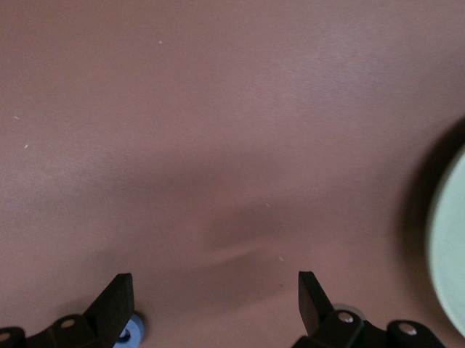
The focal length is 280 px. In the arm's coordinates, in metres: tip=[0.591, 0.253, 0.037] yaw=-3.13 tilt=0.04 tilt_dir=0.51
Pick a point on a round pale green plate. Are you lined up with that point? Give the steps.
Round pale green plate: at (446, 219)
Spot straight below the gripper: (220, 249)
Gap right in the image ≈ 0.158 m
Gap up in the image ≈ 0.022 m
Image right, in the arm's axes = (cos(yaw), sin(yaw)) = (cos(-3.13), sin(-3.13)) = (-1.000, -0.012)
Image up, in the arm's axes = (-sin(yaw), cos(yaw)) = (0.012, -1.000)
Move = gap right × image right + gap up × image up = 0.158 × (-1.000, -0.012) + 0.022 × (0.012, -1.000) = (-0.158, -0.024) m
Goal = tip + move = (0.591, 0.253) + (-0.158, -0.024) = (0.433, 0.229) m
Distance to move = √((-0.158)² + (-0.024)²) = 0.160 m
Lined up (within 0.02 m)? 0.160 ≥ 0.02, so no
